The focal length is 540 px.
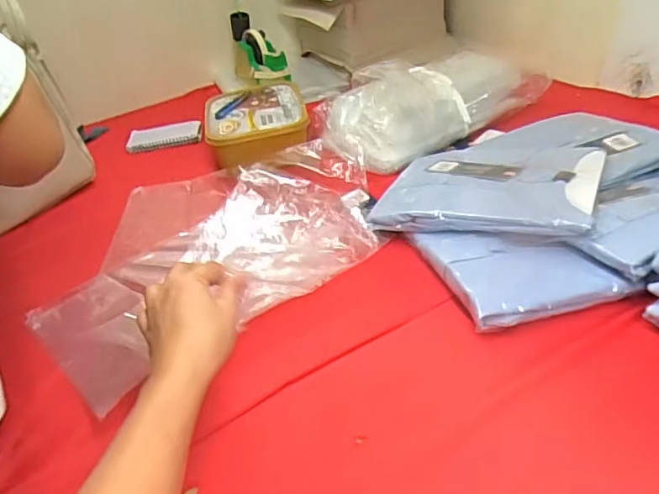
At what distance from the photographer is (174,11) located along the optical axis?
115.6 centimetres

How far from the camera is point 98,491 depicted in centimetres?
28.8

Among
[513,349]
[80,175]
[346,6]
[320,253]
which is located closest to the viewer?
[513,349]

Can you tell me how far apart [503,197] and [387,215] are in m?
0.136

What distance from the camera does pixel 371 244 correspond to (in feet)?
2.201

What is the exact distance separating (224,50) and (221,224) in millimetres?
654

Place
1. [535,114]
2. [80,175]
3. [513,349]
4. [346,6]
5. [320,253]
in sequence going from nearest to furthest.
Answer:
1. [513,349]
2. [320,253]
3. [80,175]
4. [535,114]
5. [346,6]

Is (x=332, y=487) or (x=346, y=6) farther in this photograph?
(x=346, y=6)

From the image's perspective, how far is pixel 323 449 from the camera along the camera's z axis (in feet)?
1.459

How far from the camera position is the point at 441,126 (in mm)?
805

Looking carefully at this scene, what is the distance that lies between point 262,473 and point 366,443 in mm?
87

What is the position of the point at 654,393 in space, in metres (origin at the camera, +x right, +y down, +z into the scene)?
(0.279, 0.126, 0.463)

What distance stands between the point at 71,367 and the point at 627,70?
0.947m

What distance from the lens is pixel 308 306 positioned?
1.865 feet

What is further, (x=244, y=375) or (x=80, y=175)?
(x=80, y=175)

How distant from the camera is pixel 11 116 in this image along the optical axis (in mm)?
372

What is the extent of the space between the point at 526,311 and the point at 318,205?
0.307 metres

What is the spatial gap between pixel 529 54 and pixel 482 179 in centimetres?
57.1

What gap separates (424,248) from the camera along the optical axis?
628mm

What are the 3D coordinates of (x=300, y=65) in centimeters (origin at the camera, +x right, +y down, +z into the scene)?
(-6.6, -41.2, 122.6)

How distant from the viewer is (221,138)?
2.687 ft

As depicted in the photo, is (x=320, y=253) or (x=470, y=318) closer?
(x=470, y=318)

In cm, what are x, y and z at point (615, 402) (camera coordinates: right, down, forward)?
(24.7, 13.5, 46.6)
